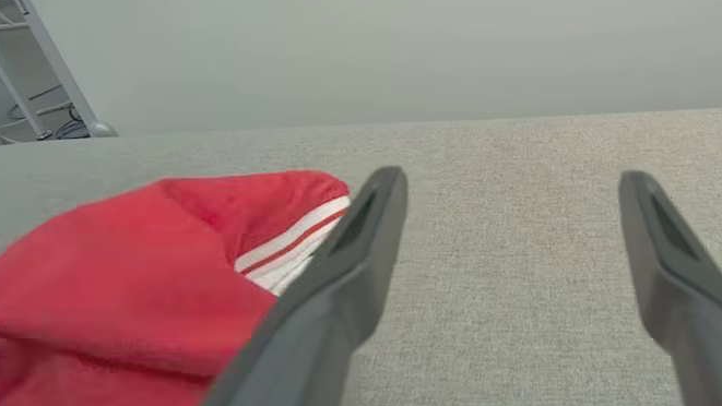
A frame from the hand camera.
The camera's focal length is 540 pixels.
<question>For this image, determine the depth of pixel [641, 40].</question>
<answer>553 millimeters</answer>
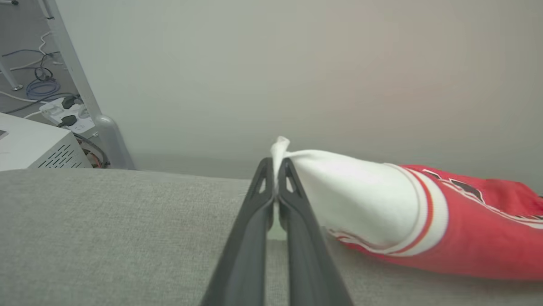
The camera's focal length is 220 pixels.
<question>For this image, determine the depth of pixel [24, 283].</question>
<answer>132 millimeters</answer>
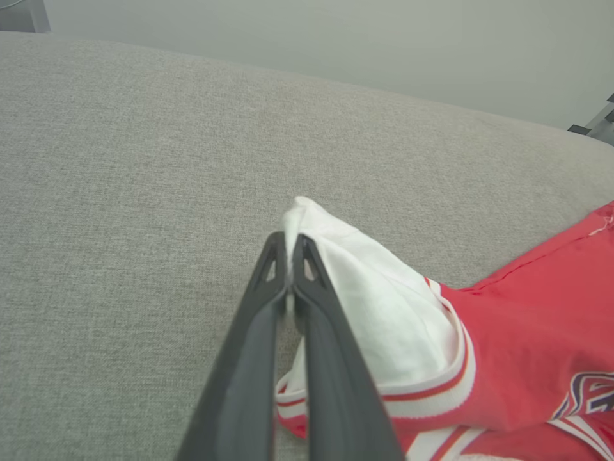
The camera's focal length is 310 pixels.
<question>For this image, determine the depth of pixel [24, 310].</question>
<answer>137 millimeters</answer>
